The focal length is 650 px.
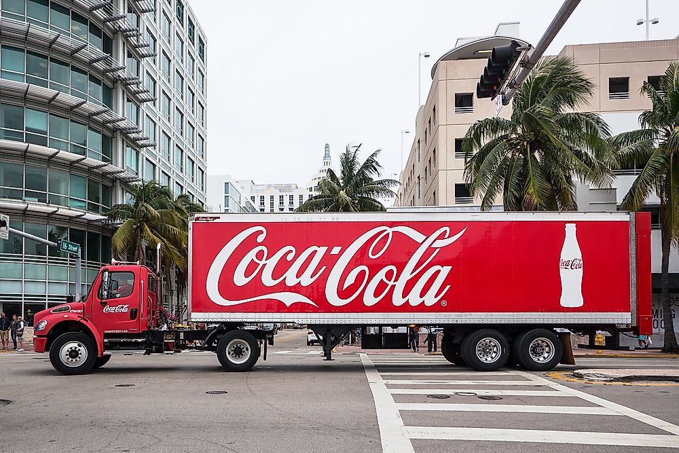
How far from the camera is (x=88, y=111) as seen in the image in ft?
125

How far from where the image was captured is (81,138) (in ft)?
126

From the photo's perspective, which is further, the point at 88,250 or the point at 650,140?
the point at 88,250

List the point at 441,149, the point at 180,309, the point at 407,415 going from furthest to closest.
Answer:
1. the point at 441,149
2. the point at 180,309
3. the point at 407,415

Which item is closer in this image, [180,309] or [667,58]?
[180,309]

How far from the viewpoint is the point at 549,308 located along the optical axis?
15953 mm

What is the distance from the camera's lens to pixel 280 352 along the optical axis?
27.1 m

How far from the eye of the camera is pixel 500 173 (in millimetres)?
24656

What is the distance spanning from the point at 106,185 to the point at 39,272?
26.1 ft

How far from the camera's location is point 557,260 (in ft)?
52.7

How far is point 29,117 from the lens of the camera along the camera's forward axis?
35.7m

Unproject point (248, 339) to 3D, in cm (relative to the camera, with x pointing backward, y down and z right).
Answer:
(-1605, 282, -225)

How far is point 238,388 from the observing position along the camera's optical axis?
13.2 m

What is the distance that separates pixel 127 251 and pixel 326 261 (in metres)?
23.8

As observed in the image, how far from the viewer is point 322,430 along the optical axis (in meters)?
8.77

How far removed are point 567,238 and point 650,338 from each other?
1637 cm

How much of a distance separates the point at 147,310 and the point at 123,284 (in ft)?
2.91

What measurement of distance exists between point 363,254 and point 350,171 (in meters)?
21.6

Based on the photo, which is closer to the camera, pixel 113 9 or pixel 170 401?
pixel 170 401

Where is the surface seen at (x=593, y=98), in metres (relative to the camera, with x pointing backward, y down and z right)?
(-37.12, -7.38, 14.59)

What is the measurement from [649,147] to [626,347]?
8798 mm

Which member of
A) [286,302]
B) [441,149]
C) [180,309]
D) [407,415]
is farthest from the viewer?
[441,149]

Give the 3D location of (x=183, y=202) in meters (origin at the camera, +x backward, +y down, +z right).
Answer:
(-42.69, -1.57, -10.31)
